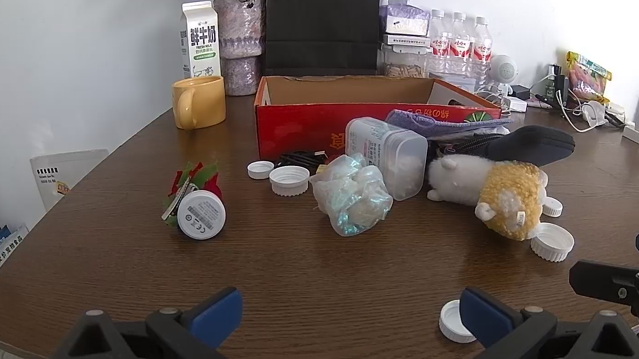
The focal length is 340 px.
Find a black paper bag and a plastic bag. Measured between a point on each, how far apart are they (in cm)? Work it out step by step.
Black paper bag: pixel (321, 4), depth ≈ 65.7 cm
Plastic bag: pixel (349, 192), depth ≈ 25.7 cm
Difference in the image plane ≈ 43.7 cm
Depth difference = 65.7 − 25.7 = 40.0 cm
Distance = √(difference in the image plane² + depth difference²) = √(43.7² + 40.0²) = 59.2 cm
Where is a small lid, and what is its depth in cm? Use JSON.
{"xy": [451, 326], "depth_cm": 19.0}
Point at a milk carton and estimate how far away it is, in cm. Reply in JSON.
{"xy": [199, 23], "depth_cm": 59.3}
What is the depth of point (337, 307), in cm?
21.3
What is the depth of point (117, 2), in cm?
65.7
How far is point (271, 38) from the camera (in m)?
0.684
